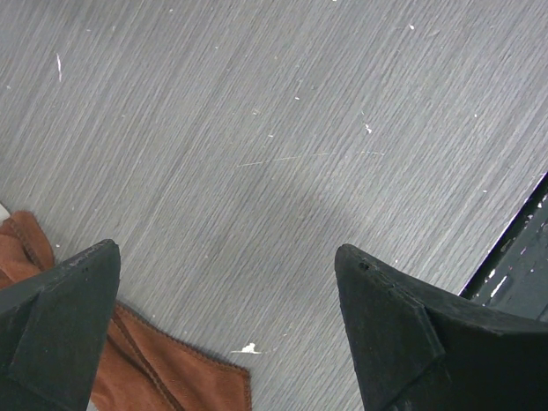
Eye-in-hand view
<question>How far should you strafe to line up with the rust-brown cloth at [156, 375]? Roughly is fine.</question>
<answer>left by 6cm</answer>
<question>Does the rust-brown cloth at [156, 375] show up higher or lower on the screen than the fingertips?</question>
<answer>lower</answer>
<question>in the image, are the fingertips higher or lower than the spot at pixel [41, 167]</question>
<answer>lower</answer>
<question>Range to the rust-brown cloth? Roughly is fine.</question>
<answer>30cm</answer>
